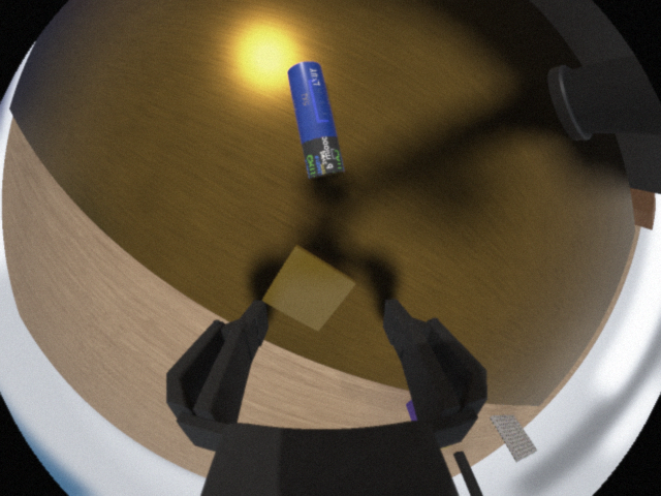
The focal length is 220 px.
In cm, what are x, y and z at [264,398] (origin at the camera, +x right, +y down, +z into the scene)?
(-38.6, 88.5, 107.7)

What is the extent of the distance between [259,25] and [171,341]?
1.373m

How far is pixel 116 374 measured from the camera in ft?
3.529

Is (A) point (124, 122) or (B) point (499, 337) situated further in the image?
(B) point (499, 337)

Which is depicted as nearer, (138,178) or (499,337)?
(138,178)

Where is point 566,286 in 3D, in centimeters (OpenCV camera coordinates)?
(31.1, 5.1, 17.4)

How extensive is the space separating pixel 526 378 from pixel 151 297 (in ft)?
4.609

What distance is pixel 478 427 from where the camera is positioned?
1430mm

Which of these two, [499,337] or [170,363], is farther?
[170,363]

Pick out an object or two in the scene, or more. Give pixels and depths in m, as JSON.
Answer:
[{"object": "battery", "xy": [314, 120], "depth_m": 0.106}, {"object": "tile", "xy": [308, 288], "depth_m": 0.148}]

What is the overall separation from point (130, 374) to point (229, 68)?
2.106 meters

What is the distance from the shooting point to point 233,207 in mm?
137

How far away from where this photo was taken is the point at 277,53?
108 mm

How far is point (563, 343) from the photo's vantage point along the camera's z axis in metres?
0.210

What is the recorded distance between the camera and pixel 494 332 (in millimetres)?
178

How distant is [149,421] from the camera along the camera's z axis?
1.270 m

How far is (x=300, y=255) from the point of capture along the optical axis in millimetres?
142

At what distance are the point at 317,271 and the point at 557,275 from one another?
27.9cm
